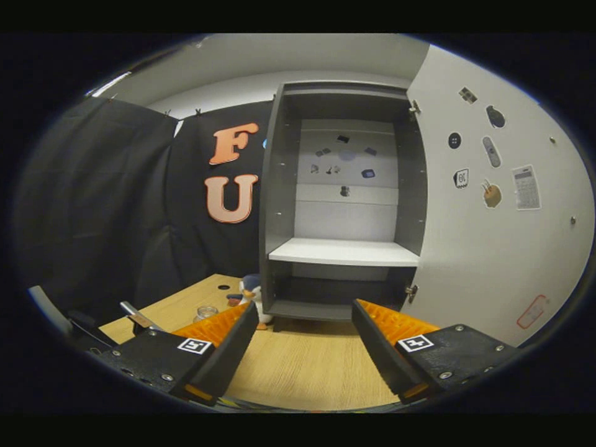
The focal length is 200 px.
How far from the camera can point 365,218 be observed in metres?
0.693

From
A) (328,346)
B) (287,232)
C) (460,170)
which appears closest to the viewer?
(460,170)

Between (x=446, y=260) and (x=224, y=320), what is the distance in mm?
361

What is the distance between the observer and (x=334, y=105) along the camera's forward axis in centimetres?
55.9

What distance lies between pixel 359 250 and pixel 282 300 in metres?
0.298

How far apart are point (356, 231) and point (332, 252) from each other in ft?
0.764

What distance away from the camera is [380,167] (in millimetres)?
675

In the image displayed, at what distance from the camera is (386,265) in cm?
41.1

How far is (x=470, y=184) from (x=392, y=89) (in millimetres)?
442

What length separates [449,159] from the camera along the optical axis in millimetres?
269

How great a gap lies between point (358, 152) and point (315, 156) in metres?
0.168

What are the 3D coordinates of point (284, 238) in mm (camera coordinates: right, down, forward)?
(-43, 53, 607)

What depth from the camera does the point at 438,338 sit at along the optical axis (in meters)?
0.060

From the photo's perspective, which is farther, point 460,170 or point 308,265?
point 308,265

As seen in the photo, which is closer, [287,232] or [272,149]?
[272,149]

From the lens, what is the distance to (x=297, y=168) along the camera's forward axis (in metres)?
0.693

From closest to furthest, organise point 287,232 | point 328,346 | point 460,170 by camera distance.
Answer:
1. point 460,170
2. point 328,346
3. point 287,232

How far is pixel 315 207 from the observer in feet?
2.366

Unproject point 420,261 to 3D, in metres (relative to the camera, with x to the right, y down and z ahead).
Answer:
(0.284, 0.099, 0.389)

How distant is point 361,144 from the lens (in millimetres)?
684

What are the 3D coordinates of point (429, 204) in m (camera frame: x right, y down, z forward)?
(0.289, -0.049, 0.365)

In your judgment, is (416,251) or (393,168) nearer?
(416,251)

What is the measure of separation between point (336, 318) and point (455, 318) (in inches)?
13.39
